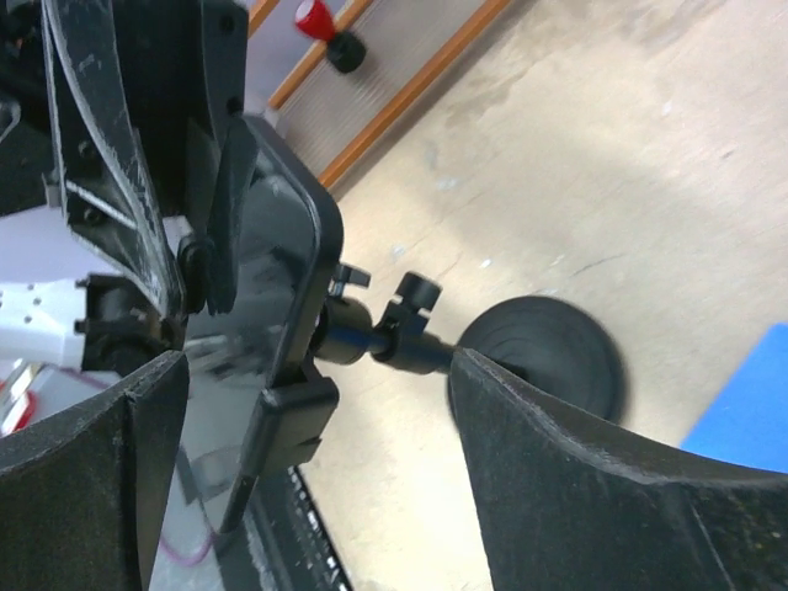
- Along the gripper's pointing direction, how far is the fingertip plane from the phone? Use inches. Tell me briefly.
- About 0.5in along the axis.
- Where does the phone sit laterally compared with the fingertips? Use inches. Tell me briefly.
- That's 0.9in to the left.
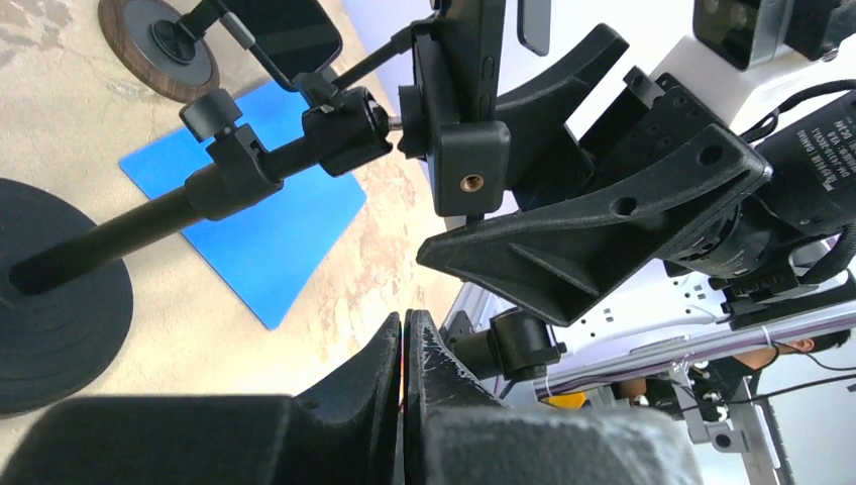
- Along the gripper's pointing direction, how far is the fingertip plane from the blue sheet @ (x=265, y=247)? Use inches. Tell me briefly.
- About 6.5in along the axis.
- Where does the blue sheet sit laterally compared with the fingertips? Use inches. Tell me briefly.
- That's 5.3in to the left.
